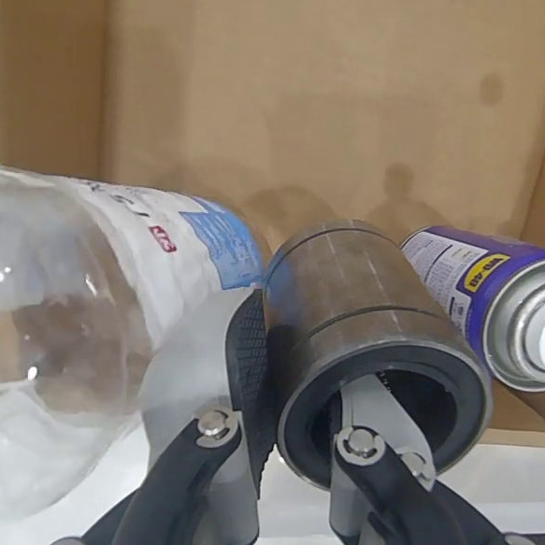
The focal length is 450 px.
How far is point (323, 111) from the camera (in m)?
0.195
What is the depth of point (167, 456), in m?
0.088
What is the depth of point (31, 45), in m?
0.132
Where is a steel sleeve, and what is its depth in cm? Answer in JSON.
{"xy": [368, 337], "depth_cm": 10.5}
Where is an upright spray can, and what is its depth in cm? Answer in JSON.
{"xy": [502, 308], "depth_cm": 13.3}
